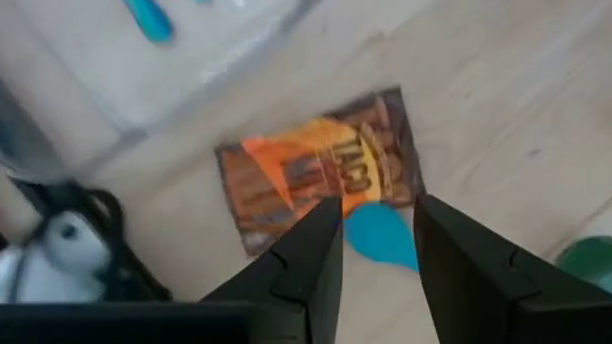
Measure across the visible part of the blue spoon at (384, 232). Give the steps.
Physical span: about 3.7 cm
Edges: (377, 261), (391, 208)
Span in pixels = sqrt((391 - 377)^2 + (261 - 208)^2) = 55 px
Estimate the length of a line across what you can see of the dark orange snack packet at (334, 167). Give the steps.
Physical span: about 12.0 cm
Edges: (229, 201), (413, 142)
Span in pixels = sqrt((413 - 229)^2 + (201 - 142)^2) = 193 px
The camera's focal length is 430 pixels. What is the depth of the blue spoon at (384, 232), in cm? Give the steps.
Depth = focal length * physical span / span in pixels = 430 * 3.7 / 55 = 28.9 cm
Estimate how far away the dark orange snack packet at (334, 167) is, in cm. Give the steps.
Depth = focal length * physical span / span in pixels = 430 * 12.0 / 193 = 26.7 cm
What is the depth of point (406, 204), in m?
0.274
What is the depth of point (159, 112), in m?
0.256
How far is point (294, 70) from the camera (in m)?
0.266
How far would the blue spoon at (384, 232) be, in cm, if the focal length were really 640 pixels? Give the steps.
Depth = focal length * physical span / span in pixels = 640 * 3.7 / 55 = 43.1 cm
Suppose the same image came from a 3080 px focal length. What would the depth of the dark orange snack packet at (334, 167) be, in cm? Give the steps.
Depth = focal length * physical span / span in pixels = 3080 * 12.0 / 193 = 191.5 cm
